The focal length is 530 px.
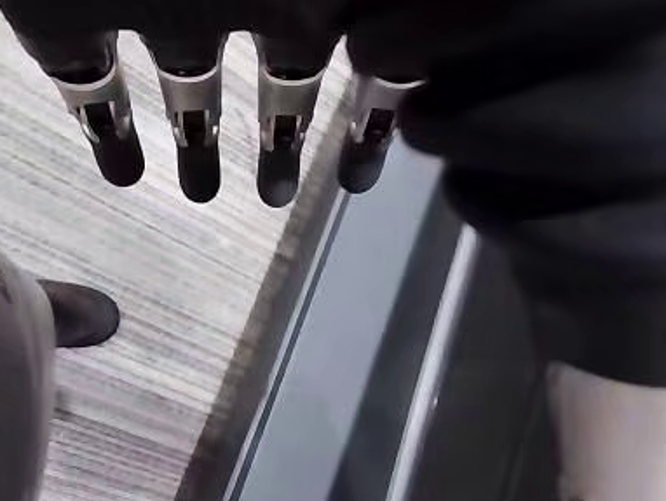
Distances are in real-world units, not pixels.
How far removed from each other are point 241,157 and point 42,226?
25.7 cm

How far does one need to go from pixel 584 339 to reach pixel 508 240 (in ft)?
0.057

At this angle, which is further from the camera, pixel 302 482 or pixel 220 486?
pixel 220 486

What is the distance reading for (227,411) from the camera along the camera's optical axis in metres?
0.622

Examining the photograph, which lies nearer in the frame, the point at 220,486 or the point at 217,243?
the point at 220,486

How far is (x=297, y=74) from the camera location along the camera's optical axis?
128mm

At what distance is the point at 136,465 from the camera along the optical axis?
0.553 metres

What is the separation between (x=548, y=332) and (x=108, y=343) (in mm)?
562

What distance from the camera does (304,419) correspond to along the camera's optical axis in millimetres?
520

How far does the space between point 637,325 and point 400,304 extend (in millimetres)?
547

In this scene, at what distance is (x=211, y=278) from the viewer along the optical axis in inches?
25.13

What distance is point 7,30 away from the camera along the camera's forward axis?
555 mm

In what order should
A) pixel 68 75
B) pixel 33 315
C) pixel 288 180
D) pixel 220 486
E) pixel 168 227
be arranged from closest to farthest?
1. pixel 68 75
2. pixel 288 180
3. pixel 33 315
4. pixel 220 486
5. pixel 168 227

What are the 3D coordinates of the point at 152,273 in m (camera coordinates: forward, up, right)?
(0.600, -0.025, -0.210)

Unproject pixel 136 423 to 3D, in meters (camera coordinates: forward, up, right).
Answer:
(0.561, -0.194, -0.221)

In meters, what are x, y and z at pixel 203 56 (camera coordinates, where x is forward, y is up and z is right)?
(0.123, 0.043, -0.030)

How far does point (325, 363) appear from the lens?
21.52 inches

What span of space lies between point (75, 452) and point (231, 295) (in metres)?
0.254

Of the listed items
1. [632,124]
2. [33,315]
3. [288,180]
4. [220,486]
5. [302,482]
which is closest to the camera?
[632,124]

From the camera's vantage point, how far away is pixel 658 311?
2.78 inches

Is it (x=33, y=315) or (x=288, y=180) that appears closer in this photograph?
(x=288, y=180)

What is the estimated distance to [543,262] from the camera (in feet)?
0.247

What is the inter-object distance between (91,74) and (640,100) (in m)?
0.103
